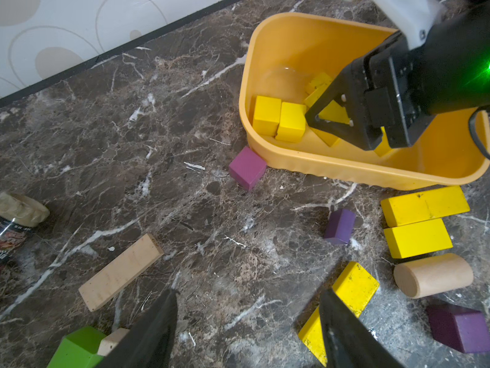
1. What is the 3D position of the beige wooden cylinder relative to the camera, given as x, y, z in millimeters with axes x right, y up, z backward?
(183, -81, -196)
